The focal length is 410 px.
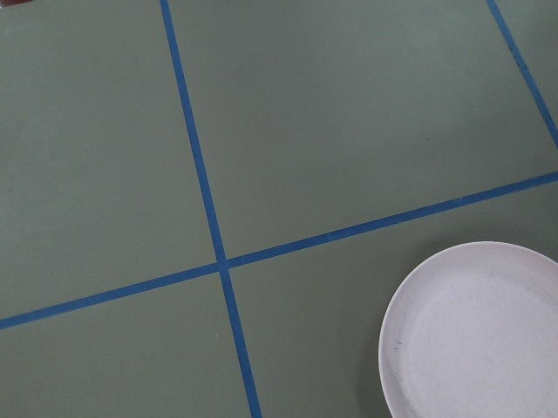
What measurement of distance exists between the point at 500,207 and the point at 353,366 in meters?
0.23

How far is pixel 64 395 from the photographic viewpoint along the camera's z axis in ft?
1.31

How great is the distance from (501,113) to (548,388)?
29.6 centimetres

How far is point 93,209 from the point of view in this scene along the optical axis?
45.1 centimetres

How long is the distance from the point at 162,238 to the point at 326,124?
0.23 metres

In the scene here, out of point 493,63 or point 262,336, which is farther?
point 493,63

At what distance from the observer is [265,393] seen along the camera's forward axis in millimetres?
398

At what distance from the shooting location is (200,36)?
0.51m

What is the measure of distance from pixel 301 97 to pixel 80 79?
0.886 feet

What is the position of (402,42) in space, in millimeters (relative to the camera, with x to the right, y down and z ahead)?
(151, -208, 497)

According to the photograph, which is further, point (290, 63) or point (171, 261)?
point (290, 63)

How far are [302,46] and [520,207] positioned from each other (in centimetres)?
31.3

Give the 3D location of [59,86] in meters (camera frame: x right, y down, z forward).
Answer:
(-0.267, -0.152, 0.492)

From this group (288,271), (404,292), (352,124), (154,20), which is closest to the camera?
(404,292)

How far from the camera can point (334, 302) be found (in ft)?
1.37

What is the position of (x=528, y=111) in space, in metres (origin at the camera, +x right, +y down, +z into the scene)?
(0.289, -0.116, 0.469)

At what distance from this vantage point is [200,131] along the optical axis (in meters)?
0.47

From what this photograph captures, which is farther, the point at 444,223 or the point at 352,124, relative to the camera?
the point at 352,124

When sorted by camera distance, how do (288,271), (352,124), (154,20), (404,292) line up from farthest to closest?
(154,20) > (352,124) > (288,271) > (404,292)

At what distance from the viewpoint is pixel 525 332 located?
0.40 m

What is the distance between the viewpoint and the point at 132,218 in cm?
44.7

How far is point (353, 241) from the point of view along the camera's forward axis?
435mm

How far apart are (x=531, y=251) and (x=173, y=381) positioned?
1.244ft
